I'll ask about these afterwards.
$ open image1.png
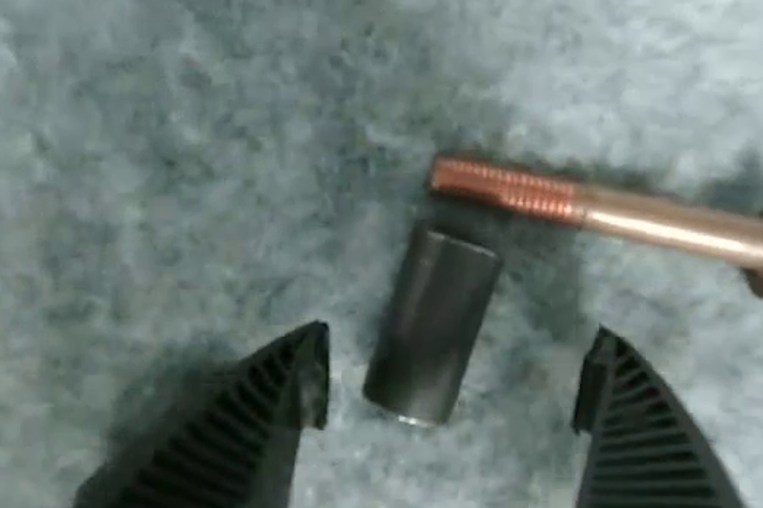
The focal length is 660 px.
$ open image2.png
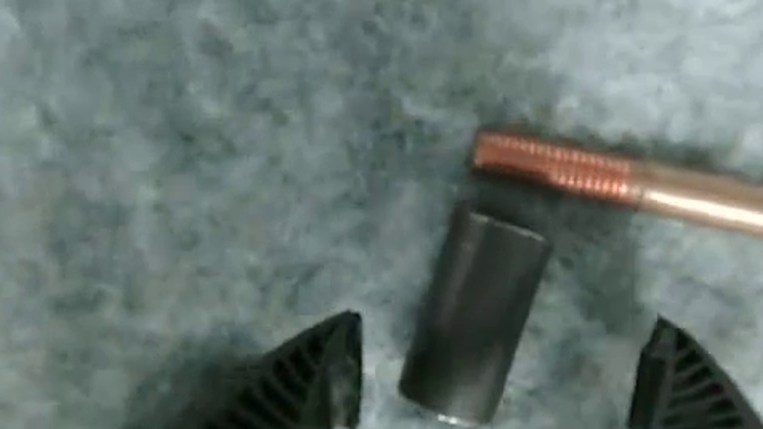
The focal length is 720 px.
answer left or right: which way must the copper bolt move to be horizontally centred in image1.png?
left
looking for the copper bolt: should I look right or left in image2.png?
right
